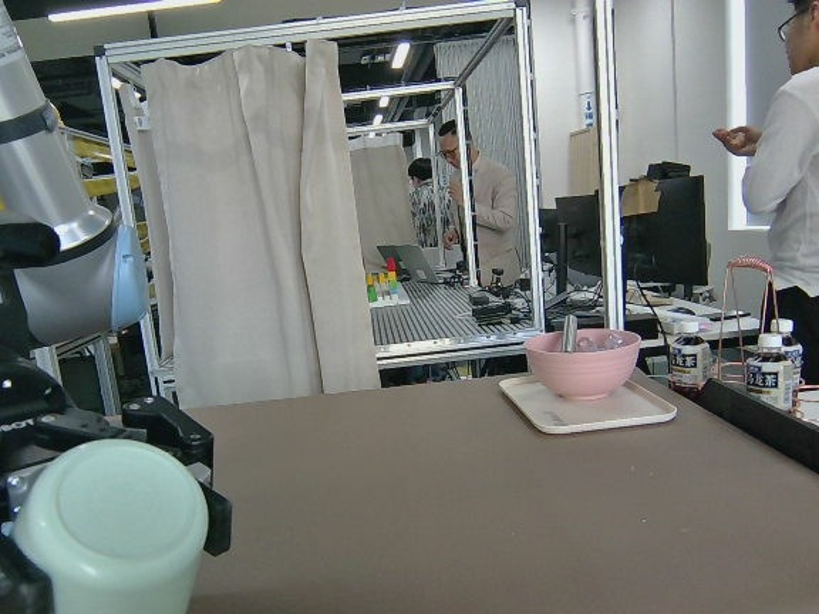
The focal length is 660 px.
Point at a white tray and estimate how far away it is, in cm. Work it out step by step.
Location: (630, 405)
Edges: (514, 402), (676, 412)
Size in pixels = sqrt((676 - 514)**2 + (412 - 402)**2) = 162 px
True size ~ 25.8 cm
Depth = focal length * true size / size in pixels = 660 * 25.8 / 162 = 105.1 cm
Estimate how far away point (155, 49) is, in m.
1.88
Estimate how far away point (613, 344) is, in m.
1.21
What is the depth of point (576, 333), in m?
1.21
